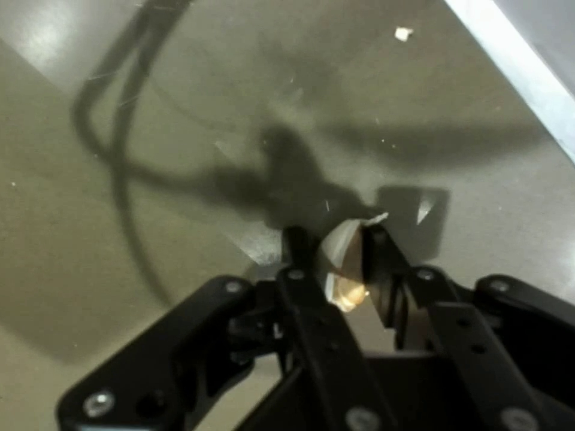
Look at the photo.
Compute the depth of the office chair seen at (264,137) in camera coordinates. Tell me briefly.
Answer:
No office chair in view, so I can't say.
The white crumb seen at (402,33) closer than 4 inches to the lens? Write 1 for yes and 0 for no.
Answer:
0
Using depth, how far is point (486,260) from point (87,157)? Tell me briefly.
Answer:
It's about 6.2 inches.
